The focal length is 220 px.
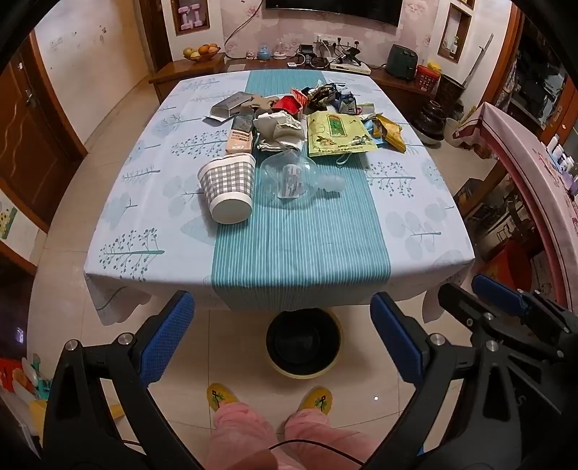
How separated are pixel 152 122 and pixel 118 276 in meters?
0.421

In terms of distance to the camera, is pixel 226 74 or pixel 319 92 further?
pixel 226 74

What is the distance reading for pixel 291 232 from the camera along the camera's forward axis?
30.6 centimetres

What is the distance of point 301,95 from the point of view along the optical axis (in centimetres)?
41.4

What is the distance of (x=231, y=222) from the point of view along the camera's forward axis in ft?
0.989

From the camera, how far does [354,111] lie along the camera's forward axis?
0.447 m

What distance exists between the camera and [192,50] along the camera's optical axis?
4.378 feet

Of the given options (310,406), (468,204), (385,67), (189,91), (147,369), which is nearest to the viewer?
(147,369)

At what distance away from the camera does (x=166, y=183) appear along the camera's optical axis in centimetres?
35.3

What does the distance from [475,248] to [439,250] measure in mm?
1334

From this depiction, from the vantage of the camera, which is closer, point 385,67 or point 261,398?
point 261,398

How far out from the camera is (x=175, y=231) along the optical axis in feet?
0.998

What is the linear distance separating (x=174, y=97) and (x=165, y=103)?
0.130 ft

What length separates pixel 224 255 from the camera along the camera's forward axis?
287 millimetres

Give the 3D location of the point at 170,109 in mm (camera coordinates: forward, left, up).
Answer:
(498, 319, 337)

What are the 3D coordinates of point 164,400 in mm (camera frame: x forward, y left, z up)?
(676, 546, -779)

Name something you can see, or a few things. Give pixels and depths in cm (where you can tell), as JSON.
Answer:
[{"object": "checked paper cup", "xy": [228, 190], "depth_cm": 27.8}, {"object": "worktop", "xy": [415, 217], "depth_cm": 32.4}, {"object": "dark bin", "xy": [303, 340], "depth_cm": 80.9}, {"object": "clear plastic bottle", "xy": [293, 179]}]

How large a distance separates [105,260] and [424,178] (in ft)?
1.973
